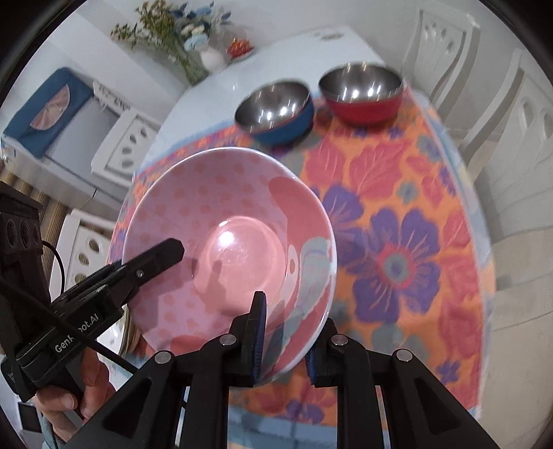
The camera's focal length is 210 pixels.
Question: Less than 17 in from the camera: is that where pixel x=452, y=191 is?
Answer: yes

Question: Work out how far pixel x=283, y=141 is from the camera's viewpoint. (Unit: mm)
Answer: Maybe 275 mm.

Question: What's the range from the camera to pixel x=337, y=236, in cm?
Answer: Approximately 21.8 cm.

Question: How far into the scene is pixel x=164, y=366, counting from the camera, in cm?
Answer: Roughly 5.9 cm from the viewpoint.

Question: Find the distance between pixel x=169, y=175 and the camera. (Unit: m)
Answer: Somewhere near 0.133 m.

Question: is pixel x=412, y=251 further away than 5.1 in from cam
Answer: yes

